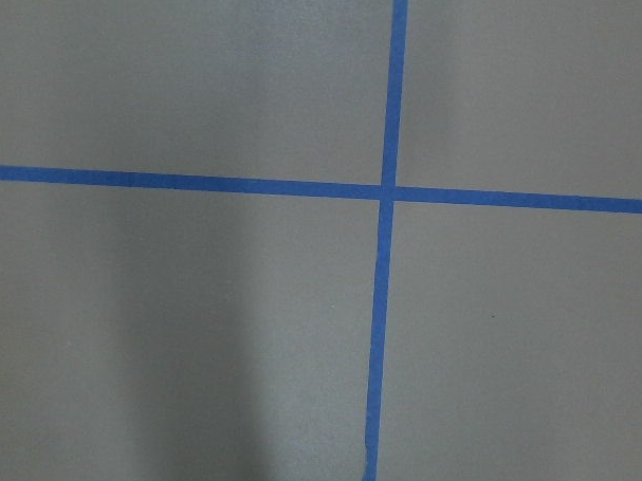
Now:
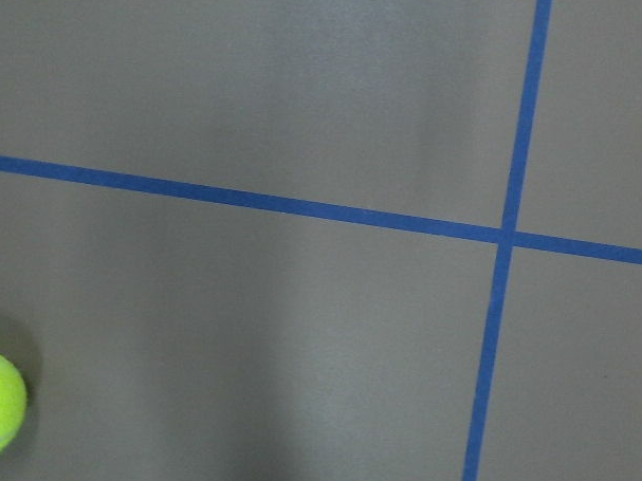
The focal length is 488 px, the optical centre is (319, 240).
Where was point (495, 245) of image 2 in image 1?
[377, 201]
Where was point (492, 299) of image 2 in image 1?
[380, 252]
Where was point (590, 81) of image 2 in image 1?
[452, 38]
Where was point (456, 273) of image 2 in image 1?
[343, 231]
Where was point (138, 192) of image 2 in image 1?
[34, 182]
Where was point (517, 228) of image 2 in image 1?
[397, 184]
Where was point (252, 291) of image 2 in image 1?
[153, 265]
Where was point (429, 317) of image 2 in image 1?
[323, 274]
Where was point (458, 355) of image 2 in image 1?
[353, 308]
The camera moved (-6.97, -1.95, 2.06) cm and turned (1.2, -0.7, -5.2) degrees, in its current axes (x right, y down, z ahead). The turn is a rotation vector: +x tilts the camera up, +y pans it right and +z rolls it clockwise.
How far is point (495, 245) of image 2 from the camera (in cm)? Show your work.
In image 1: (377, 201)
Lens distortion: small
With the camera's turn undone = (377, 201) rotated by (-1.2, 0.7, 5.2) degrees = (386, 217)
Shift in x = 386 − 495 = -109 px
Pixels from centre = 386 − 319 = 67 px
Depth = (focal length × move right − pixels from centre × move ahead) / shift = (488 × (-6.97) − 67 × 2.06) / (-109) = (-3401.36 − 138.02) / (-109) = -3539.38 / (-109) = 32.5 cm
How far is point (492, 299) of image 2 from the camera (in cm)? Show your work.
In image 1: (380, 252)
Lens distortion: small
With the camera's turn undone = (380, 252) rotated by (-1.2, 0.7, 5.2) degrees = (384, 268)
Shift in x = 384 − 492 = -108 px
Pixels from centre = 384 − 319 = 65 px
Depth = (focal length × move right − pixels from centre × move ahead) / shift = (488 × (-6.97) − 65 × 2.06) / (-108) = (-3401.36 − 133.9) / (-108) = -3535.26 / (-108) = 32.7 cm
